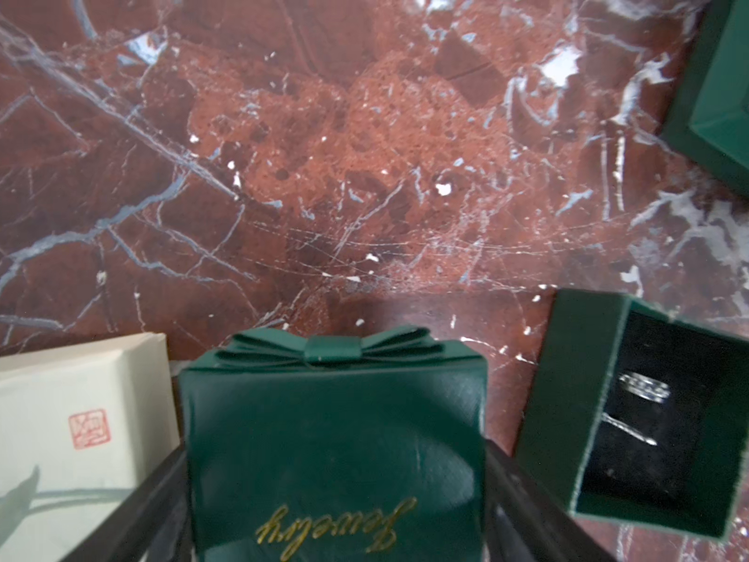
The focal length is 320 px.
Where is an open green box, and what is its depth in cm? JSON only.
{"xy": [572, 389], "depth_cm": 13.2}
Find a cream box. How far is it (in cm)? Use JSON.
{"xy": [19, 428], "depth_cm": 7.9}
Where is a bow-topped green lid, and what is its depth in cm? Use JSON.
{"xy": [334, 414], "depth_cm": 7.9}
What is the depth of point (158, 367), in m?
0.108
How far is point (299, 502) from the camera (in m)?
0.080
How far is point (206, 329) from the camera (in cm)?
12.2
